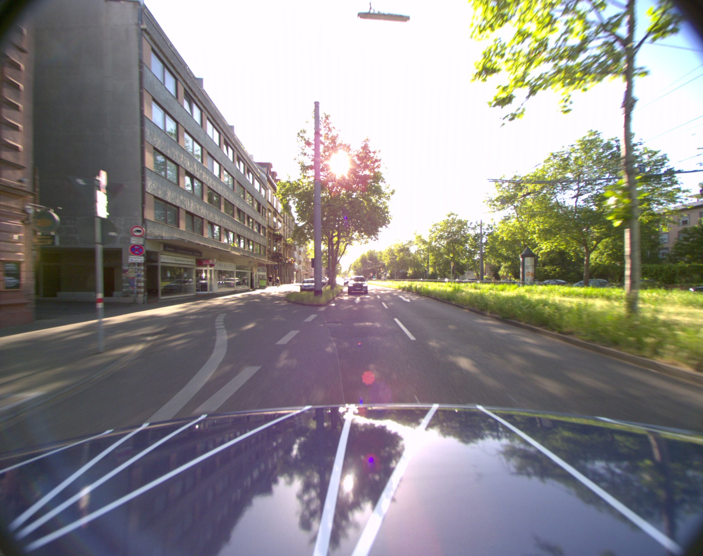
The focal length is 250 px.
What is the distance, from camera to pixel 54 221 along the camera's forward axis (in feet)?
26.9

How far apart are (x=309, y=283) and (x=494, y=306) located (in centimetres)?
2136

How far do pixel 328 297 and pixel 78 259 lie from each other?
17436 millimetres

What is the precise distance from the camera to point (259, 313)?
38.7ft

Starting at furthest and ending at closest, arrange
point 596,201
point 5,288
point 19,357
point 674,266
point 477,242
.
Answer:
point 477,242
point 674,266
point 596,201
point 5,288
point 19,357

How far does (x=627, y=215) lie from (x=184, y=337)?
11194 millimetres

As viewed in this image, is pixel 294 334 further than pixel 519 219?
No

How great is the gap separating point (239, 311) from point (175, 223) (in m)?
8.55

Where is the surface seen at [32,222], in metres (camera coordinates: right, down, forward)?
(-10.52, -1.92, 8.11)

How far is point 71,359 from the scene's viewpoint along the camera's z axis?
5.35 metres

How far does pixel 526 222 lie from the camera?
34.8 meters

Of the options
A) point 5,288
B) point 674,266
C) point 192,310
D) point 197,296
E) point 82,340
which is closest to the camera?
point 82,340

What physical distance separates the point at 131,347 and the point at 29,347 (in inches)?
98.9

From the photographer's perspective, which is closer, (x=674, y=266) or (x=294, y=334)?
(x=294, y=334)

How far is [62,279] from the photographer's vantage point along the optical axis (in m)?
16.9

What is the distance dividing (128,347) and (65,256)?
18.1m

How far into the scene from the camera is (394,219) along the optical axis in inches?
927

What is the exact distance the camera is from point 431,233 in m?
61.7

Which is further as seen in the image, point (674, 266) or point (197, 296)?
point (674, 266)

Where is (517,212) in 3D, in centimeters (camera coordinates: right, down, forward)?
(2352, -972, 3536)

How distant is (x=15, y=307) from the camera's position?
7.76 m

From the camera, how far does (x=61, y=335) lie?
23.8 feet

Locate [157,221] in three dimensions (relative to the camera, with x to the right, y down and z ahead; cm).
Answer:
(-1128, -341, 1426)
